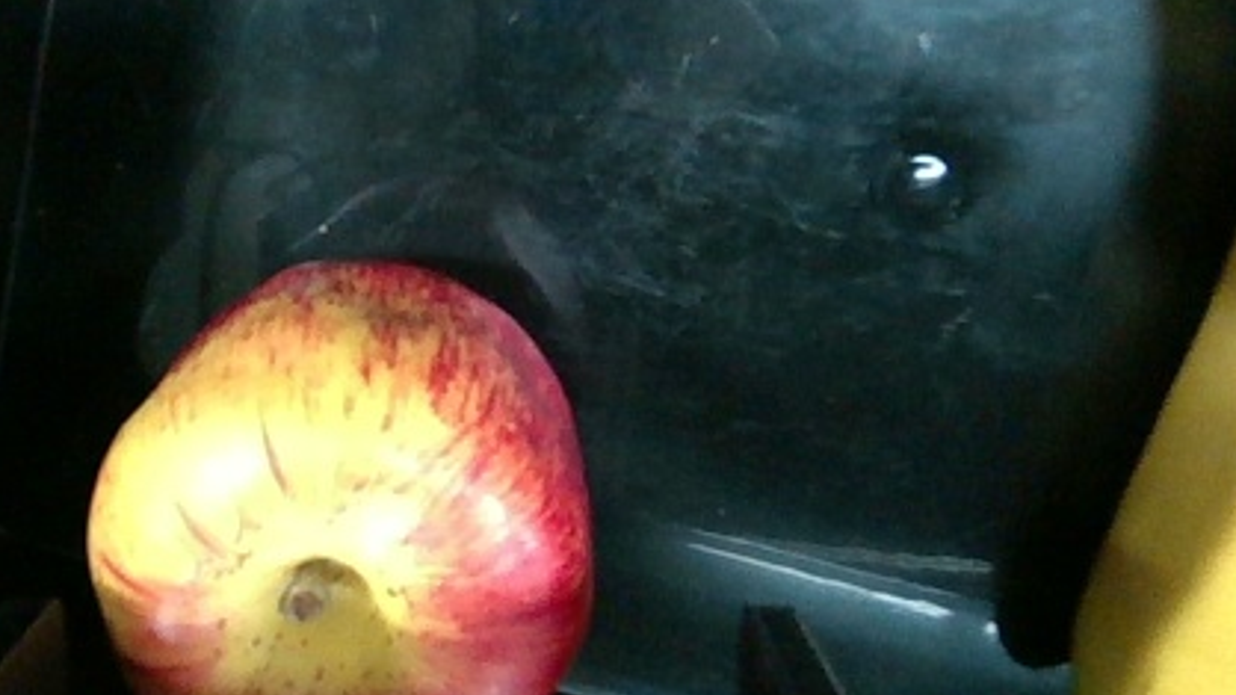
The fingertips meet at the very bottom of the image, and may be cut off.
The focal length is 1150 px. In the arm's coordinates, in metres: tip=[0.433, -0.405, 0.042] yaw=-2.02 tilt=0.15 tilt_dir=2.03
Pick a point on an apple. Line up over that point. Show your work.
Apple: pixel (341, 563)
Spot straight below the gripper: (401, 667)
Gap right in the picture ≈ -0.005 m
Gap up in the picture ≈ 0.026 m
Picture right, in the arm's axes = (cos(yaw), sin(yaw)) = (cos(-2.02), sin(-2.02)) = (-0.434, -0.901)
Picture up, in the arm's axes = (-sin(yaw), cos(yaw)) = (0.901, -0.434)
Move = gap right · picture right + gap up · picture up = -0.005 · (-0.434, -0.901) + 0.026 · (0.901, -0.434) = (0.026, -0.007) m
New position = tip + move = (0.433, -0.405) + (0.026, -0.007) = (0.459, -0.412) m
Length of the move = √(0.026² + (-0.007)²) = 0.027 m
Lined up before moving (within 0.02 m)? 0.027 ≥ 0.02, so no
